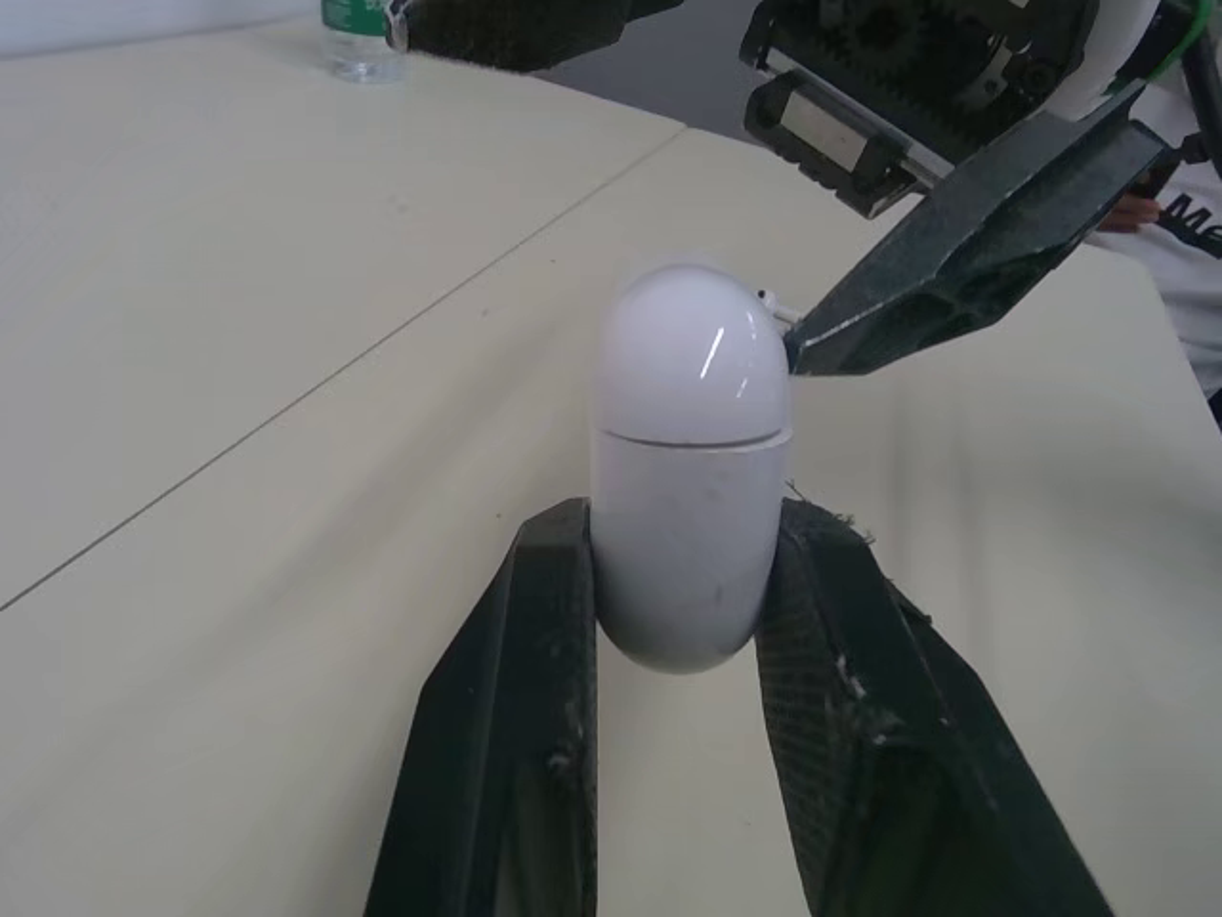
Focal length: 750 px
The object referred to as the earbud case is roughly 0.043 m long.
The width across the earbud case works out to 0.020 m.
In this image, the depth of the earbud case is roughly 0.074 m.
